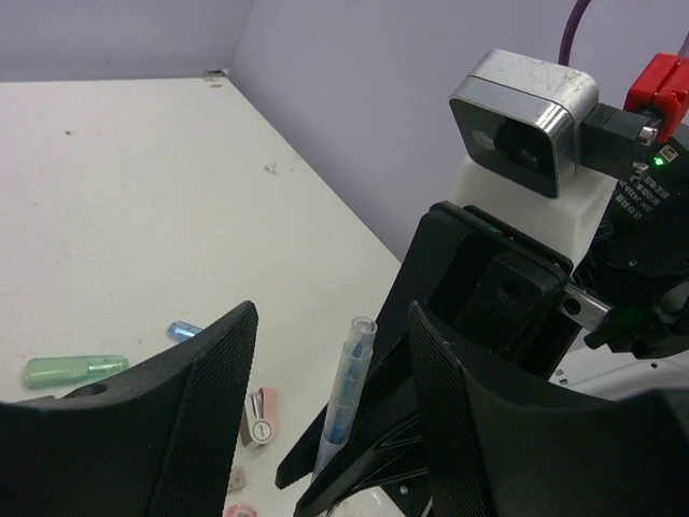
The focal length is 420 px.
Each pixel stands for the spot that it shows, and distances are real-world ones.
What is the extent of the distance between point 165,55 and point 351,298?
566mm

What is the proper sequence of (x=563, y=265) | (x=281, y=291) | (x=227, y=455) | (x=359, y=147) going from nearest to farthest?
1. (x=227, y=455)
2. (x=563, y=265)
3. (x=281, y=291)
4. (x=359, y=147)

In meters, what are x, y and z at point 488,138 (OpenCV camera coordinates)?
(0.047, -0.042, 0.144)

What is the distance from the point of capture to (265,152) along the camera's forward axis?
78.2 centimetres

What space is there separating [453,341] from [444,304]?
6.8cm

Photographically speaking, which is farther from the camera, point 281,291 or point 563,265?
point 281,291

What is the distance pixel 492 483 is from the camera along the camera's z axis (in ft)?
0.225

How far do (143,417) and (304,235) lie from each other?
632 mm

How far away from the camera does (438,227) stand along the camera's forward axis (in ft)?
0.528

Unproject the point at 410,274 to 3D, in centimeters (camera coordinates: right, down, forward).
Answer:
(2.4, 0.5, 16.8)

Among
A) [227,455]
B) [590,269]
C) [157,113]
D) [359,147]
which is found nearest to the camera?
[227,455]

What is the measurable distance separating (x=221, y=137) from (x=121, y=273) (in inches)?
13.58

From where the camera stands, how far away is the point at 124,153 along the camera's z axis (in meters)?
0.605

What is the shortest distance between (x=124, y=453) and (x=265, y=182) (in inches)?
27.31

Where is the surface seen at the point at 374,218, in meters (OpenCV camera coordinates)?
(0.045, -0.087, 0.836)

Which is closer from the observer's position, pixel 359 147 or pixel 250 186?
pixel 250 186

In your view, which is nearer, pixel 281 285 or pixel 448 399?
pixel 448 399

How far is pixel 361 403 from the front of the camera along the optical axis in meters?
0.161

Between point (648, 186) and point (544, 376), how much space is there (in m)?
0.093

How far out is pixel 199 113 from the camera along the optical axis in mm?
751

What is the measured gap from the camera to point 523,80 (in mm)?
129

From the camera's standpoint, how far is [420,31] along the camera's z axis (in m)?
0.668

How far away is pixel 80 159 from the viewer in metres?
0.561
